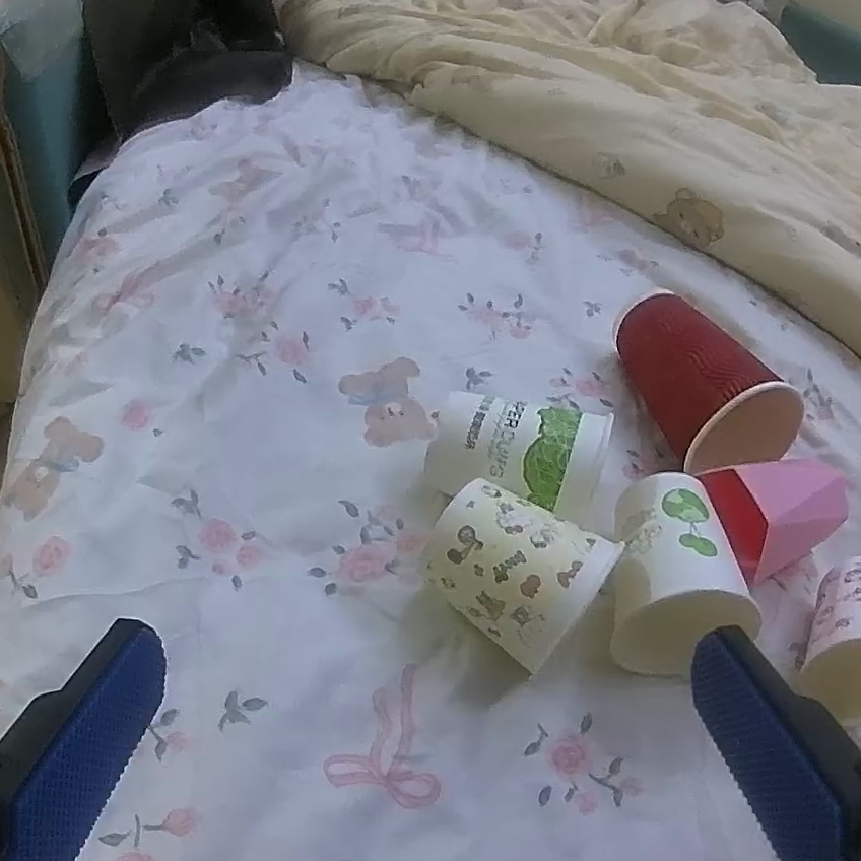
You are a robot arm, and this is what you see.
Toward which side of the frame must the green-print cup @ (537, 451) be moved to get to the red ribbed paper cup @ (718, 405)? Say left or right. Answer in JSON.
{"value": "right"}
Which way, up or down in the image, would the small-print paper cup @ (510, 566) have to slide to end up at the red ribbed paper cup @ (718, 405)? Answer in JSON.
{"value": "up"}
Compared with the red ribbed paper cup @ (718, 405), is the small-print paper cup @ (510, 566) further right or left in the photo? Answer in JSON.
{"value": "left"}
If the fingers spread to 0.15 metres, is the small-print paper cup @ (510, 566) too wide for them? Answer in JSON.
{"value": false}
